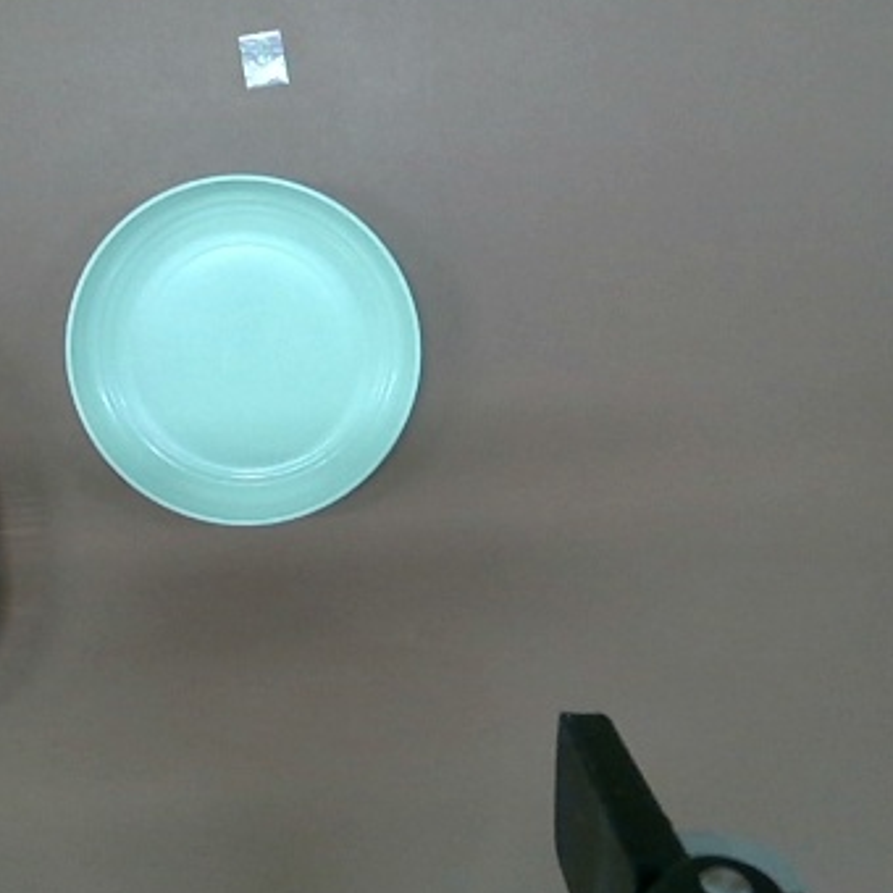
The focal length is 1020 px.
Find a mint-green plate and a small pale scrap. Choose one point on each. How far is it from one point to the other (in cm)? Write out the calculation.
Mint-green plate: pixel (242, 340), depth: about 58.9 cm
Small pale scrap: pixel (258, 48), depth: about 57.3 cm
Offset across the image: about 16.4 cm
Depth offset = 58.9 - 57.3 = 1.6 cm
Total distance = sqrt(offset across the image^2 + depth offset^2) = sqrt(16.4^2 + 1.6^2) = 16.5 cm
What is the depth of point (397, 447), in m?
0.603
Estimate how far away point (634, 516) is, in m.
0.609
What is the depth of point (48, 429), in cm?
60.0
